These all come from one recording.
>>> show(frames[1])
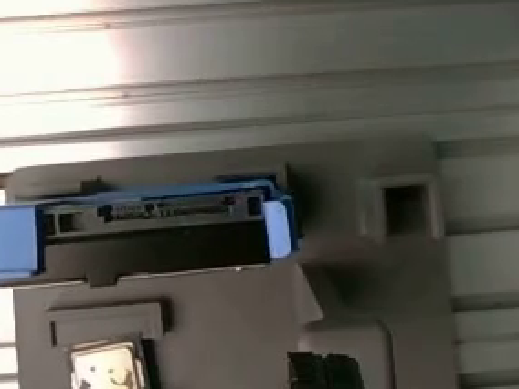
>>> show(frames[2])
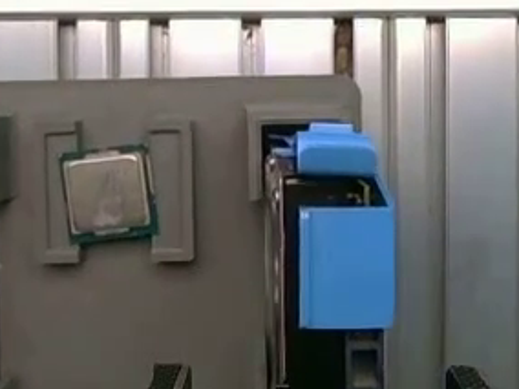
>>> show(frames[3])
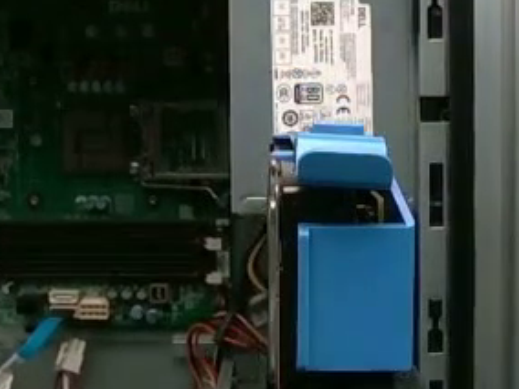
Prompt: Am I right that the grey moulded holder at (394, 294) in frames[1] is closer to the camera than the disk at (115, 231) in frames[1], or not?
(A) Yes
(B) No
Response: (B) No

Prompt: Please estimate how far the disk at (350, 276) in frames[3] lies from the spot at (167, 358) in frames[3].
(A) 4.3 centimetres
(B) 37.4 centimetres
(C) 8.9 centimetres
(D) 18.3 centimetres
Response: (B) 37.4 centimetres

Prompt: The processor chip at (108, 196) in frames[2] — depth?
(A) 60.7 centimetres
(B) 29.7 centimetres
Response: (B) 29.7 centimetres

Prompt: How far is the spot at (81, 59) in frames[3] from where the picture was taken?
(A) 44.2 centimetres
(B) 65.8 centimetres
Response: (A) 44.2 centimetres

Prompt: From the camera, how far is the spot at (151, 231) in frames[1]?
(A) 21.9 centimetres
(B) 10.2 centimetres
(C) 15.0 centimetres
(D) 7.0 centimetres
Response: (A) 21.9 centimetres

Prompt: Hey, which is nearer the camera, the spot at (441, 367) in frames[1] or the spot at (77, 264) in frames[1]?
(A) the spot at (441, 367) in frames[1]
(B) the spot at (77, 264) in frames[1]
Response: (B) the spot at (77, 264) in frames[1]

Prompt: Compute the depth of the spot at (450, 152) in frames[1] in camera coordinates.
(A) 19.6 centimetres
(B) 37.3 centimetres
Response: (B) 37.3 centimetres

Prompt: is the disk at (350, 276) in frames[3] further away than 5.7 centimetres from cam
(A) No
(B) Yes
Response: (B) Yes

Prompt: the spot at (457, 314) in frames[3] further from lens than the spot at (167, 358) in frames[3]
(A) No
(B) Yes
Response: (A) No

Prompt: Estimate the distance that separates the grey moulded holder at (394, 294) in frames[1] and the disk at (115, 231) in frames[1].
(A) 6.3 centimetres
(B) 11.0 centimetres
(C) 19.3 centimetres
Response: (C) 19.3 centimetres

